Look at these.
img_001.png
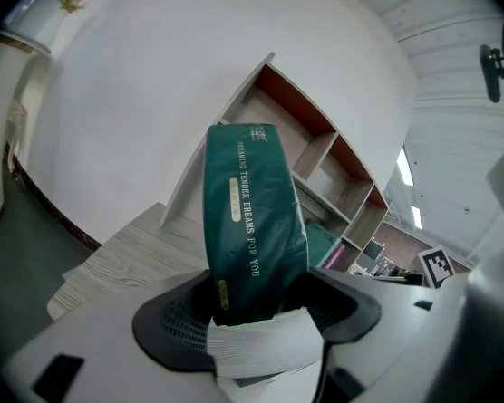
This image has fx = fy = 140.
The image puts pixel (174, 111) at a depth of 14.8 inches.
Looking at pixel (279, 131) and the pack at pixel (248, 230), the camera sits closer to the pack at pixel (248, 230).
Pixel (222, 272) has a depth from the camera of 3.5 inches.
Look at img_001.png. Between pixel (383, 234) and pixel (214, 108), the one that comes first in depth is pixel (214, 108).
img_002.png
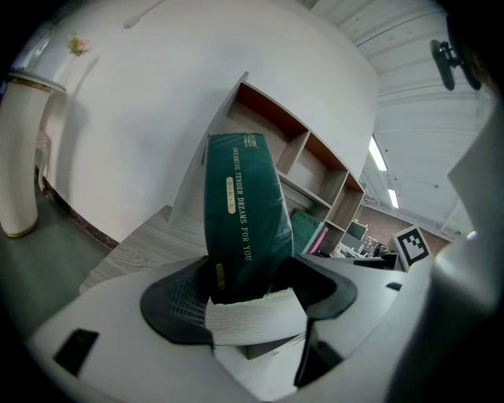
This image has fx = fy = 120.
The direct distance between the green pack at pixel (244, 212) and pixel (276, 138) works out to 20.0 inches.
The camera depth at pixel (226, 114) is 16.1 inches.
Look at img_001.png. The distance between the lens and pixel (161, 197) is 17.5 inches.
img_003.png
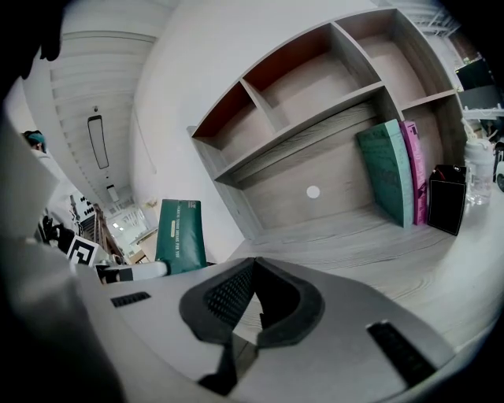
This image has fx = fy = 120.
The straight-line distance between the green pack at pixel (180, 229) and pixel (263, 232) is 17.2 inches.
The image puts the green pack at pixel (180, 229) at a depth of 7.2 inches.
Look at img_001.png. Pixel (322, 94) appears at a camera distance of 17.6 inches.
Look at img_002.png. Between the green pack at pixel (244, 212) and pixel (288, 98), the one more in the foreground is the green pack at pixel (244, 212).
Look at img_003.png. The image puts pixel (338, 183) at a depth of 14.4 inches.
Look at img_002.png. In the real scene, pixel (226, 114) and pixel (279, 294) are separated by 21.5 inches, point to point.
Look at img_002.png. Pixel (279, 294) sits 3.7 inches from the camera.
